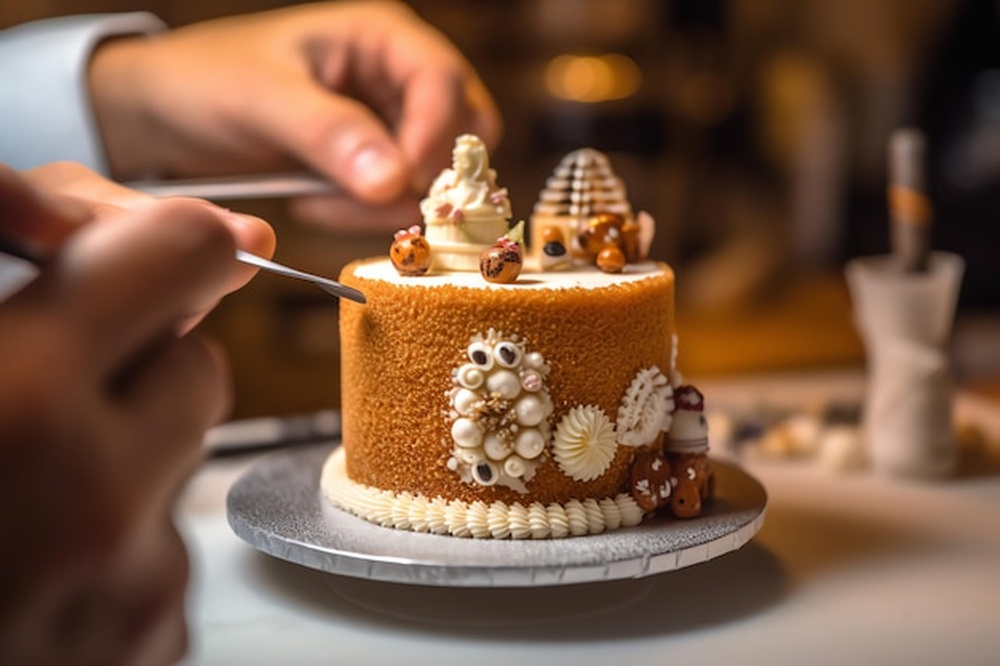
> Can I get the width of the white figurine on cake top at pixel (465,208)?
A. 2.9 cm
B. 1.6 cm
A
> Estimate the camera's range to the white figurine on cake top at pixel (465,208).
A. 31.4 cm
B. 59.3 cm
B
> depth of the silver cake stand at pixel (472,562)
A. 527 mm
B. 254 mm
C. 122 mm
A
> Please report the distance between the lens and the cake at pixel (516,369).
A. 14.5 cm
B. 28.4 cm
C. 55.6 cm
C
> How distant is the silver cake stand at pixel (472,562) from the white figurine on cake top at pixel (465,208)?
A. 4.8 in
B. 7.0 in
A
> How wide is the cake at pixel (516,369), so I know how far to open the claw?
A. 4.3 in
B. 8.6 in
A
